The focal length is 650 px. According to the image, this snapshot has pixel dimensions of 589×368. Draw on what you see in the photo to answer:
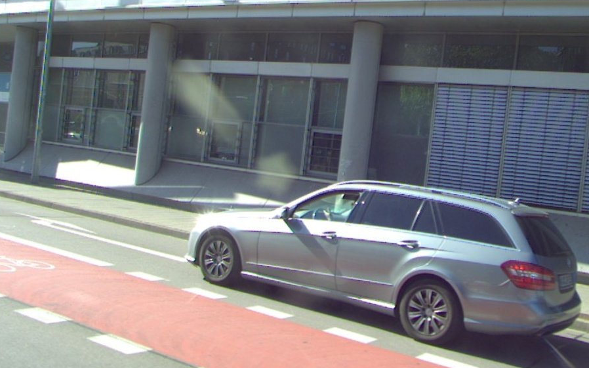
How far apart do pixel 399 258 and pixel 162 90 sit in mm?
11281

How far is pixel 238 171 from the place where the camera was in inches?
612

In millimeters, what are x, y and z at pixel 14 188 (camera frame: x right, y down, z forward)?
(-6748, 108, 16346)

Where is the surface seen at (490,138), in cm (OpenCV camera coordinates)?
(379, -84, 1225)

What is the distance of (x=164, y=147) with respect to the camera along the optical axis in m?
17.1

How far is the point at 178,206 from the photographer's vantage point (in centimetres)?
1561

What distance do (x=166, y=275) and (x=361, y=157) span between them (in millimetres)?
5863

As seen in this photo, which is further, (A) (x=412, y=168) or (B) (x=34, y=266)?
(A) (x=412, y=168)

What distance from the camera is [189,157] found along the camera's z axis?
1676 centimetres

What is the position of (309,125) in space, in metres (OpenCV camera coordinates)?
(0.35, -1.28, 14.64)

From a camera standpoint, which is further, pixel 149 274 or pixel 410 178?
pixel 410 178

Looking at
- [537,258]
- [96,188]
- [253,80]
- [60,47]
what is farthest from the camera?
[60,47]

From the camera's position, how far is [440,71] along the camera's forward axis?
12778 mm

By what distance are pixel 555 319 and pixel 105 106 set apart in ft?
64.9

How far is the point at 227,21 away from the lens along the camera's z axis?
15.0m

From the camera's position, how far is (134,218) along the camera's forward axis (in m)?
13.3

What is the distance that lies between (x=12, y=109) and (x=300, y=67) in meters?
10.2

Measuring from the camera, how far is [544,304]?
5780mm

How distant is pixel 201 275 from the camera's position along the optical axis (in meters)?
8.62

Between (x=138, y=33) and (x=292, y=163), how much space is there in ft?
20.9

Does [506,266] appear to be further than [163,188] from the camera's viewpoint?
No

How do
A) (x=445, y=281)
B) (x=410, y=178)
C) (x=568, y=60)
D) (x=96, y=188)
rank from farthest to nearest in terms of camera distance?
(x=96, y=188) → (x=410, y=178) → (x=568, y=60) → (x=445, y=281)

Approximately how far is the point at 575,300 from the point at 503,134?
638cm
